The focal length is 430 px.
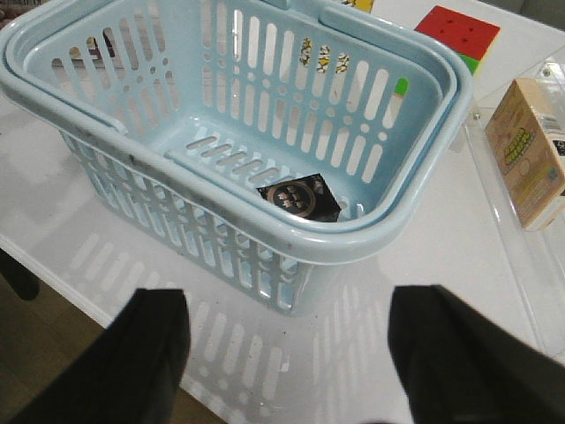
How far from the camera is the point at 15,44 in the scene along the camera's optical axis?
0.311 meters

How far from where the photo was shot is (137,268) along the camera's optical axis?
0.417 m

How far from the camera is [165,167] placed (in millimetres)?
250

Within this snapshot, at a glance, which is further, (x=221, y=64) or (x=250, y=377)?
(x=221, y=64)

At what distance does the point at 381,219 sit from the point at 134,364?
0.592 ft

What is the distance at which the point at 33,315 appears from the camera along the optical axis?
118.7 cm

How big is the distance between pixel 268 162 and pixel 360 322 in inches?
7.97

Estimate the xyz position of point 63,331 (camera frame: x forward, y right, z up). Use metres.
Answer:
(1.168, -0.577, -0.346)

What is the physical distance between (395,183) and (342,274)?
0.629 feet

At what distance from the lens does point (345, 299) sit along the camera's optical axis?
414 mm

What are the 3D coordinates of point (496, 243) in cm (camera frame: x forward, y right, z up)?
(46.5, 23.0, -4.4)

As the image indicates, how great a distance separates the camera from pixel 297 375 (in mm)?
370

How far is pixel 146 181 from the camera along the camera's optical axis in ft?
1.065

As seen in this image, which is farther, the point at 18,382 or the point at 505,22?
the point at 18,382

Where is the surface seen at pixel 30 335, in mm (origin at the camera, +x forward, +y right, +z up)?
(1156, -657, -352)

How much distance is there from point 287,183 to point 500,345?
36.7 centimetres

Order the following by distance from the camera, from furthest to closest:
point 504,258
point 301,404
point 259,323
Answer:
point 504,258 > point 259,323 > point 301,404

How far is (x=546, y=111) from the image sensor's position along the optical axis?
46.4 centimetres

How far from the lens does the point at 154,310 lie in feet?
0.329

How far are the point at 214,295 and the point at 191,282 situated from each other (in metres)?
0.027

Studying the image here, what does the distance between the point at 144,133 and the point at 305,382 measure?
303mm

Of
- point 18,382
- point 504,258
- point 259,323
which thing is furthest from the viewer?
point 18,382

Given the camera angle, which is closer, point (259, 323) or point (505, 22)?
point (259, 323)
